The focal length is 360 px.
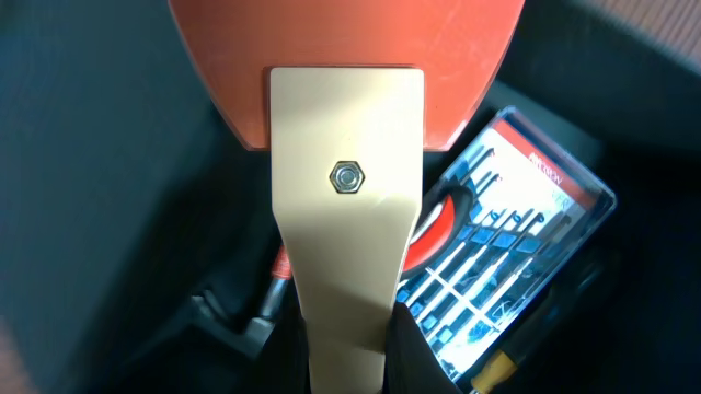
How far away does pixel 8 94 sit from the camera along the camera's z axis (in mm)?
167

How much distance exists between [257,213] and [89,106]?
8.3cm

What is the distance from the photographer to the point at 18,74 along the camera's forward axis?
0.546ft

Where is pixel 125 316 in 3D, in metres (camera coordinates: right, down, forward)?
(-0.080, 0.042, 0.123)

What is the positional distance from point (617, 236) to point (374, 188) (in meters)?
0.16

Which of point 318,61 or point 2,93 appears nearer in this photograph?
point 318,61

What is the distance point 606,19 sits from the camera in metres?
0.10

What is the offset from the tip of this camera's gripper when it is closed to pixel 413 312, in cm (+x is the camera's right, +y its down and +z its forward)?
(3.0, 2.3, 8.0)

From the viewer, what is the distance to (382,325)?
0.08 meters

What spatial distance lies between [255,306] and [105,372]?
0.07 m

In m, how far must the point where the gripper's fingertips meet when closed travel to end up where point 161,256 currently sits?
0.07

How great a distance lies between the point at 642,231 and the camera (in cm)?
16.6

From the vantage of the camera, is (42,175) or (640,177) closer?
(42,175)

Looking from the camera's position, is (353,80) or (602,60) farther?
(602,60)

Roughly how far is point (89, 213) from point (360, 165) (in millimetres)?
102

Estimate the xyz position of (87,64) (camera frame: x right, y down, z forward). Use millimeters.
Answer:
(-107, -54, 141)

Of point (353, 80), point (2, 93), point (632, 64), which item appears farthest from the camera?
point (2, 93)

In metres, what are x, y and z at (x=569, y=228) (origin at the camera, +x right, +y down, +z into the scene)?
(0.107, 0.015, 0.175)

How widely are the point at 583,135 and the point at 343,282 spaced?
16.4cm

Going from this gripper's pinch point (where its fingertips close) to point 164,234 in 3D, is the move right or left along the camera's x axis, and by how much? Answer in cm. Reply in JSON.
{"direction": "left", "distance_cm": 6.4}

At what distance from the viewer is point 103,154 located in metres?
0.12

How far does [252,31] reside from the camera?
0.237 ft

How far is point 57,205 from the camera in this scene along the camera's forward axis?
12.9 cm

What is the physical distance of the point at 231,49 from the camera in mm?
73

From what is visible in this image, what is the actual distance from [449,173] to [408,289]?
0.200ft

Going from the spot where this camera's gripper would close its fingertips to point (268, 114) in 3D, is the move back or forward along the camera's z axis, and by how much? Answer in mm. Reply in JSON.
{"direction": "back", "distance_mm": 19}

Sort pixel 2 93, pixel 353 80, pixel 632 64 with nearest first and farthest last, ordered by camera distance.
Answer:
1. pixel 353 80
2. pixel 632 64
3. pixel 2 93
